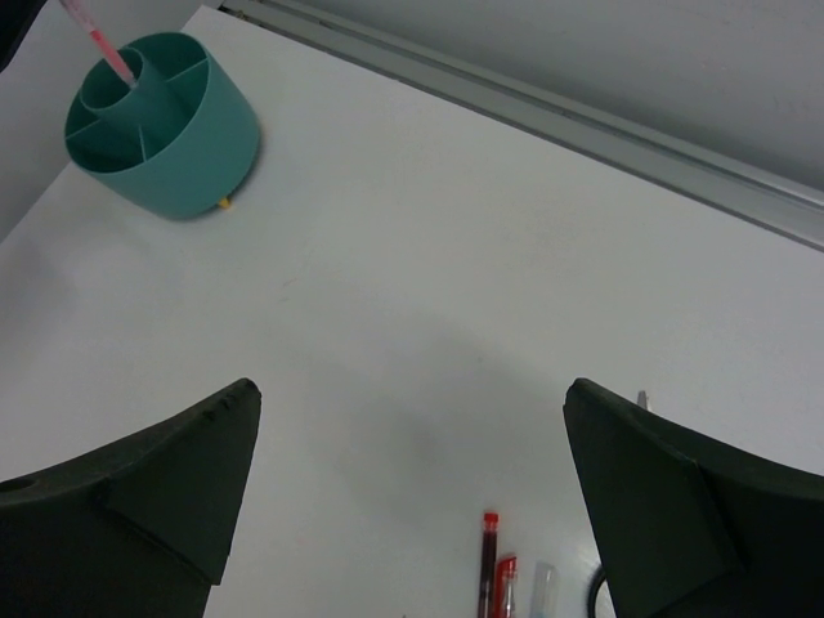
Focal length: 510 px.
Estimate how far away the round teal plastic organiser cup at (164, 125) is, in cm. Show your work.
Actual size ≈ 15.2 cm
Opposite edges: (142, 206), (190, 36)
Size in the image = √((190 - 142)² + (206 - 36)²) = 177 px
Depth = focal length × actual size / size in the image = 510 × 15.2 / 177 = 43.8 cm
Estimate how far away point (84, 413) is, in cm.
44.9
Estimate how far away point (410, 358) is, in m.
0.38
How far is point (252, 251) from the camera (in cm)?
45.7
